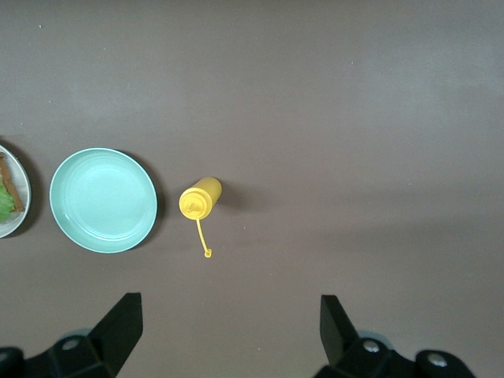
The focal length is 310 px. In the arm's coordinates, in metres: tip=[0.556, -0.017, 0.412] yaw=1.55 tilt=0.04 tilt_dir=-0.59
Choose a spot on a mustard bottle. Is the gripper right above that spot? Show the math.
Mustard bottle: at (198, 198)
Where the gripper would land: (251, 188)
Offset right in the image ~ -0.070 m
Offset up in the image ~ 0.010 m (measured parallel to the ground, though from here the point appears below the landing spot)
Image right, in the arm's axes = (cos(yaw), sin(yaw)) = (cos(1.55), sin(1.55)) = (0.021, 1.000)
Image up, in the arm's axes = (-sin(yaw), cos(yaw)) = (-1.000, 0.021)
Move = offset right * image right + offset up * image up = -0.070 * (0.021, 1.000) + 0.010 * (-1.000, 0.021) = (-0.011, -0.070) m
New position = tip + move = (0.556, -0.017) + (-0.011, -0.070) = (0.545, -0.087) m
Distance to move = sqrt((-0.011)**2 + (-0.070)**2) = 0.071 m
Lined up (within 0.02 m)? 0.071 >= 0.02, so no
